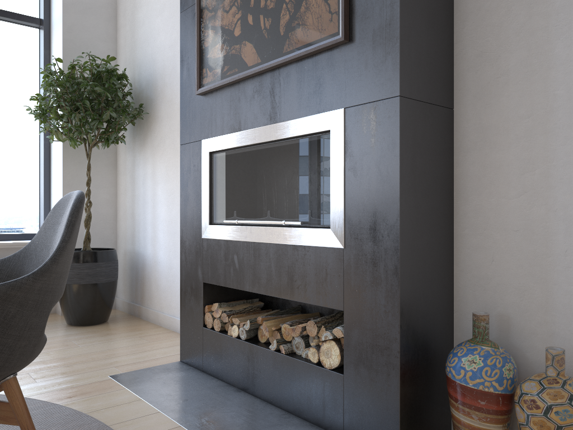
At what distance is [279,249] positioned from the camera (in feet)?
6.87

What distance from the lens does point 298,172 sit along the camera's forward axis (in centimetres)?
201

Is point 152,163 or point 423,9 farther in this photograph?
point 152,163

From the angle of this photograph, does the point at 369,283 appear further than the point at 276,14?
No

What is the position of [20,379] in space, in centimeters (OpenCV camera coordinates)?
(-132, 81, 246)

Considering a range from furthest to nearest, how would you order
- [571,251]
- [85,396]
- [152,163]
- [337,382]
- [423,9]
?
1. [152,163]
2. [85,396]
3. [337,382]
4. [423,9]
5. [571,251]

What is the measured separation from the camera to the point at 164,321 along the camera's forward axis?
3581 mm

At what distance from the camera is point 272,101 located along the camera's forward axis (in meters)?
2.13

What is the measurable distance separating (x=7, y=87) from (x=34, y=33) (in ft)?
1.78

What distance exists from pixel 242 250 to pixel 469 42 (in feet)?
4.19

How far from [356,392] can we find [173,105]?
2470mm

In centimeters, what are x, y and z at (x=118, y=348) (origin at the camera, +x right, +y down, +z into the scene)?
(-103, 81, 303)

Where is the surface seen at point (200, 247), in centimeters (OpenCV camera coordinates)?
(-45, 17, 259)

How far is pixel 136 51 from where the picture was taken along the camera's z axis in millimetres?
4000

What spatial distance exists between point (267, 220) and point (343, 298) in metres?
0.54

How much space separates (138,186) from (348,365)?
107 inches

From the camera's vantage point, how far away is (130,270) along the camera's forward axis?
13.4 ft

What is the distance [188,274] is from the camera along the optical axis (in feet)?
8.82

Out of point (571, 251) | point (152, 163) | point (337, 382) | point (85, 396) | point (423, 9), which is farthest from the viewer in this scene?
point (152, 163)

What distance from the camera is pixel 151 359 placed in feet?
9.17

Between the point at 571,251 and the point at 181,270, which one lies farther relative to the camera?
the point at 181,270

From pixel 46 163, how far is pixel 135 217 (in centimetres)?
98

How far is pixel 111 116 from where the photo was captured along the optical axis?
3687 mm
